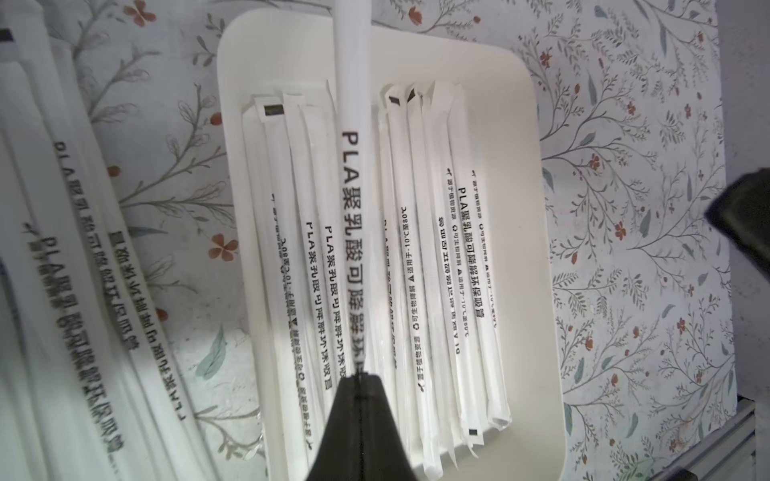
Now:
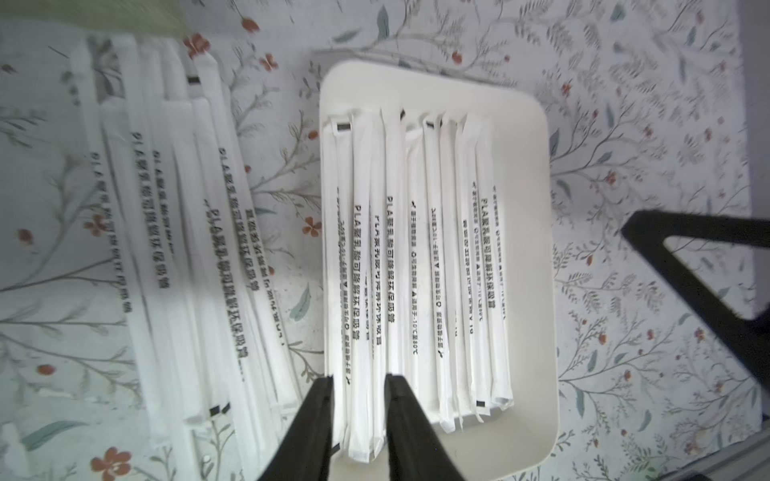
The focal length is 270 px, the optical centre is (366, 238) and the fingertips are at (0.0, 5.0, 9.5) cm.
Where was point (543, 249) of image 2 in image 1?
[537, 243]
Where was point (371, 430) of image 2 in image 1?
out of view
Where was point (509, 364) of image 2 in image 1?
[504, 378]
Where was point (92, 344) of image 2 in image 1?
out of view
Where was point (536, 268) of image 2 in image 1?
[530, 265]
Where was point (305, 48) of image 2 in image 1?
out of view
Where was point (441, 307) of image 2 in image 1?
[419, 330]
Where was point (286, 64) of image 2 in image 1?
[168, 15]
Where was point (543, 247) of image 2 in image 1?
[537, 241]
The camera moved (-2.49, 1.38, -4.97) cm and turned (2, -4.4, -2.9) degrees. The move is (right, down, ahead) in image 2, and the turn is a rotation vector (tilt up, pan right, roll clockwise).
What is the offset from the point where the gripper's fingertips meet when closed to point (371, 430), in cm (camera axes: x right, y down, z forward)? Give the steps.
Match in image 1: out of view, so can't triangulate
Estimated depth ~ 18.5 cm
Right of the camera ~ 0.4 cm
Down from the camera ~ 12.4 cm
Offset = (right, down, depth) - fingertips = (0.4, 12.4, 18.5) - (0.0, 5.0, 9.5) = (0.4, 7.4, 9.0) cm
Would the fingertips close on that exact spot? no
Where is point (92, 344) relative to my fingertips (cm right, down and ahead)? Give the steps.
Match in image 1: out of view, so can't triangulate
Estimated depth ~ 15.2 cm
Right of the camera ~ -15.5 cm
Down from the camera ~ 5.7 cm
Offset = (right, down, depth) - fingertips = (-15.5, 5.7, 15.2) - (0.0, 5.0, 9.5) = (-15.5, 0.7, 5.7) cm
Would the fingertips close on that exact spot? no
